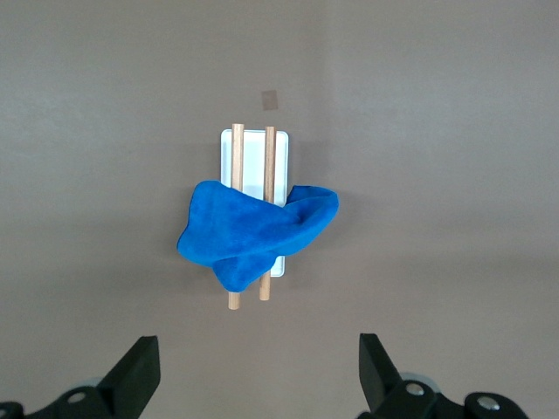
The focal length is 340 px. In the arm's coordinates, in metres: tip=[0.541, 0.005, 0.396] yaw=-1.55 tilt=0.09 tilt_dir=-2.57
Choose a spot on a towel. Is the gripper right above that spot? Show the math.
Towel: pixel (253, 231)
Spot straight below the gripper: (263, 230)
Gap right in the image ≈ -0.012 m
Gap up in the image ≈ -0.001 m
Image right, in the arm's axes = (cos(yaw), sin(yaw)) = (cos(-1.55), sin(-1.55)) = (0.021, -1.000)
Image up, in the arm's axes = (-sin(yaw), cos(yaw)) = (1.000, 0.021)
Move = gap right * image right + gap up * image up = -0.012 * (0.021, -1.000) + (-0.001) * (1.000, 0.021) = (-0.001, 0.012) m
New position = tip + move = (0.541, 0.005) + (-0.001, 0.012) = (0.540, 0.017) m
Distance to move = sqrt((-0.001)^2 + 0.012^2) = 0.012 m
Lined up (within 0.02 m)? 0.012 < 0.02, so yes
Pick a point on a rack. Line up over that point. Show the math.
Rack: pixel (253, 157)
Spot straight below the gripper: (263, 230)
Gap right in the image ≈ -0.012 m
Gap up in the image ≈ 0.087 m
Image right, in the arm's axes = (cos(yaw), sin(yaw)) = (cos(-1.55), sin(-1.55)) = (0.021, -1.000)
Image up, in the arm's axes = (-sin(yaw), cos(yaw)) = (1.000, 0.021)
Move = gap right * image right + gap up * image up = -0.012 * (0.021, -1.000) + 0.087 * (1.000, 0.021) = (0.087, 0.014) m
New position = tip + move = (0.541, 0.005) + (0.087, 0.014) = (0.628, 0.019) m
Distance to move = sqrt(0.087^2 + 0.014^2) = 0.088 m
Lined up before the move (within 0.02 m)? 0.088 >= 0.02, so no
